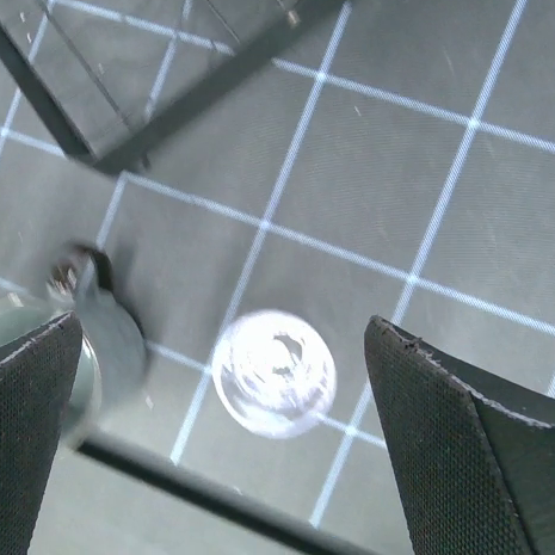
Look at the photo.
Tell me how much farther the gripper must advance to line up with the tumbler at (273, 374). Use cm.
6.5
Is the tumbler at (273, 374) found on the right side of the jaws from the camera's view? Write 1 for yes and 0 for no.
1
